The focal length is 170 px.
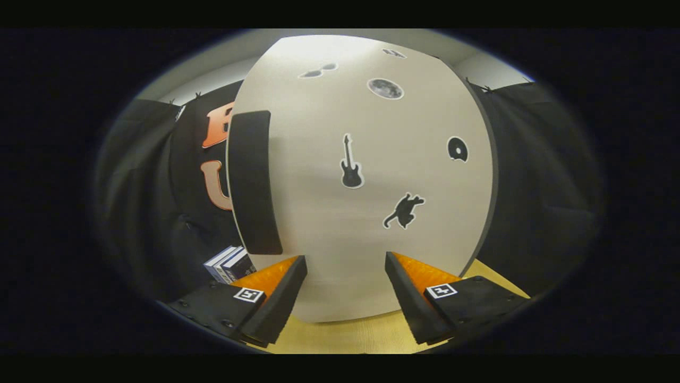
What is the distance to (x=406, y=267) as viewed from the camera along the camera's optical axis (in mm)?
118

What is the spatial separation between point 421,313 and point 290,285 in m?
0.09

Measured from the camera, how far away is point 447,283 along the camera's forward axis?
0.272 feet

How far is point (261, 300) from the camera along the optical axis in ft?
0.23

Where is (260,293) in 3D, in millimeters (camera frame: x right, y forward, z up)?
(-45, 73, -59)

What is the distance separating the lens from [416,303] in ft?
0.23

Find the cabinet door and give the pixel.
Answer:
[366,175]

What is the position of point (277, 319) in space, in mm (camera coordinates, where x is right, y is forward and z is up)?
(-36, 67, -76)

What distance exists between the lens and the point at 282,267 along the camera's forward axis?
0.12m

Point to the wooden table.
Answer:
(350, 335)

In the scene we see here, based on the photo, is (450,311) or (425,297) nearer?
(450,311)

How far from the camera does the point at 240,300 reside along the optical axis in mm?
61

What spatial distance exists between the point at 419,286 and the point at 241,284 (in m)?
0.11

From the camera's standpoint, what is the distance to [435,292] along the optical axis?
0.07m

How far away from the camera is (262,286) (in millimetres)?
89

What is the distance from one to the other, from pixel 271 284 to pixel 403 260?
103 millimetres

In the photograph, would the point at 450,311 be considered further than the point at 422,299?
No

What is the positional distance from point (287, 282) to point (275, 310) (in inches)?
1.26
